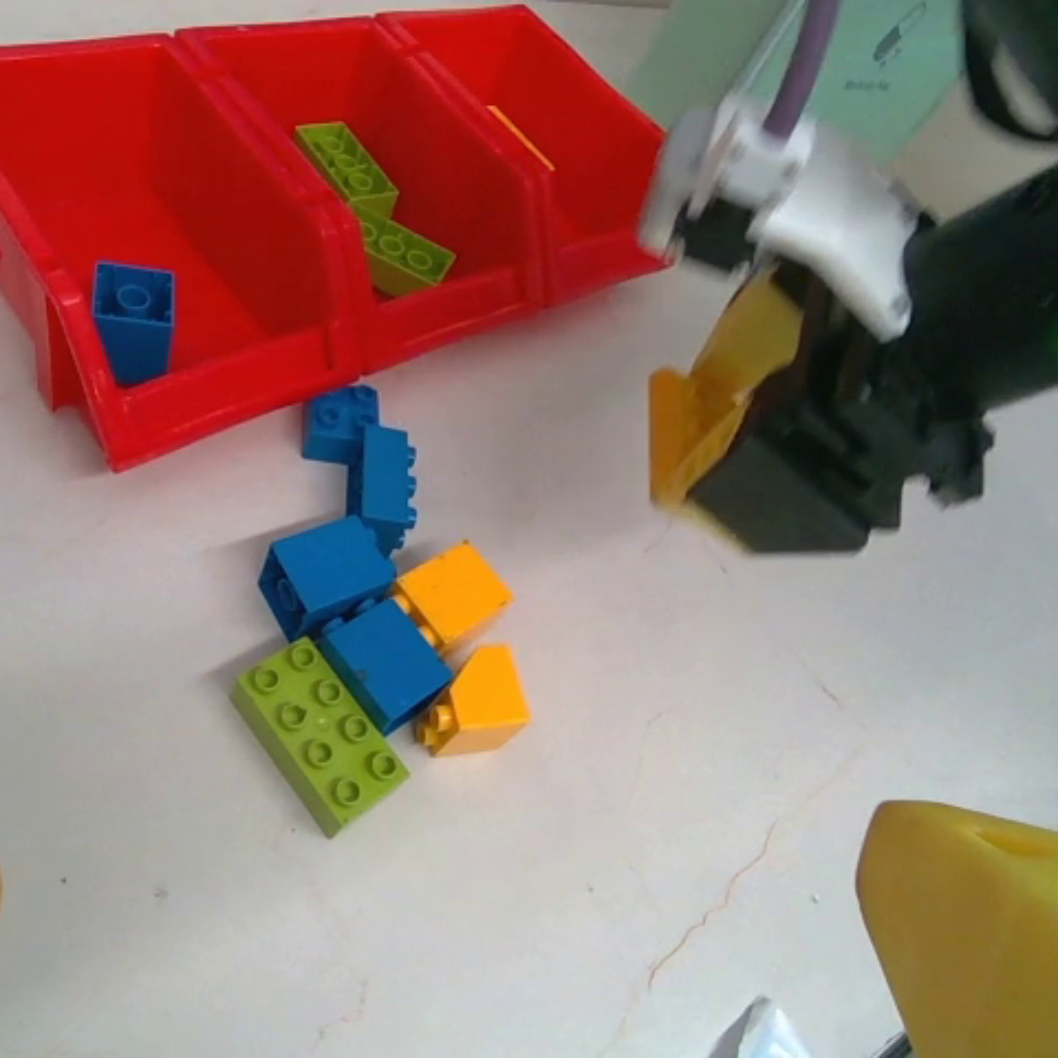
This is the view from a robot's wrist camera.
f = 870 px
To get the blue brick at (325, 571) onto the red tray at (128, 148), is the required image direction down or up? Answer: up
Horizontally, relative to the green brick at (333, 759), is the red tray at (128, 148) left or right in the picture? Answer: left
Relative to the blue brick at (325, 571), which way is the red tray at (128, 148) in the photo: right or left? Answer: left
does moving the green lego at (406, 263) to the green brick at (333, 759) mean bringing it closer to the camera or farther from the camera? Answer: closer
